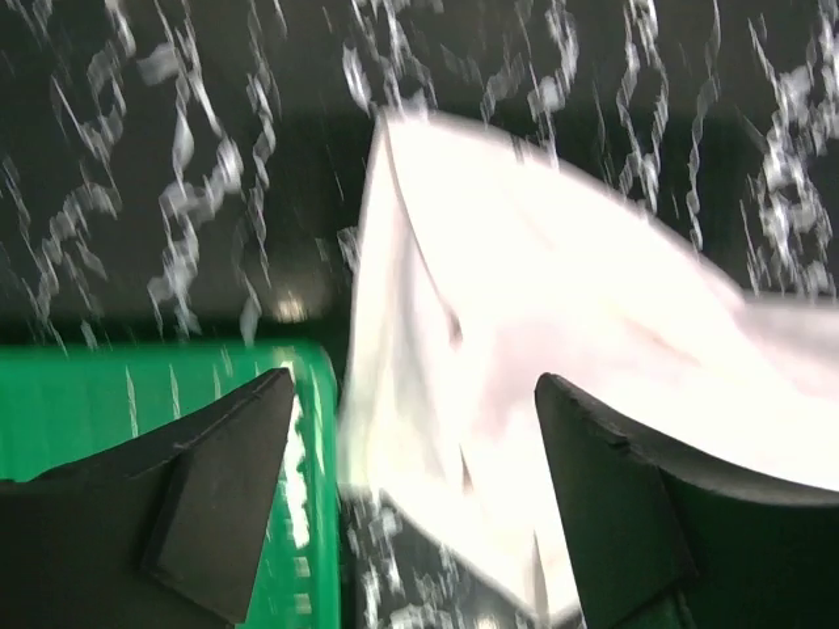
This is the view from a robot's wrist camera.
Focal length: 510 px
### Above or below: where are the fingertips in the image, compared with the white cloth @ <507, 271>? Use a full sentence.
The fingertips appear below the white cloth @ <507, 271> in the image.

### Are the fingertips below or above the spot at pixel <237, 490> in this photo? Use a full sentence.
The fingertips appear above the spot at pixel <237, 490> in the photo.

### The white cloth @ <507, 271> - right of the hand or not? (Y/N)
Y.

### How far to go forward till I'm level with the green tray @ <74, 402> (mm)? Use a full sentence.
Counting only the direction the gripper points, the green tray @ <74, 402> is ahead of the jaw tips by 75 mm.

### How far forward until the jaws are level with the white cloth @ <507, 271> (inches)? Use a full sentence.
The along-axis distance from the fingertips to the white cloth @ <507, 271> works out to 5.8 in.

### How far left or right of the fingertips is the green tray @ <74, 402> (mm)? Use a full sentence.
The off-center distance of the green tray @ <74, 402> from the gripper centerline is 206 mm to the left.

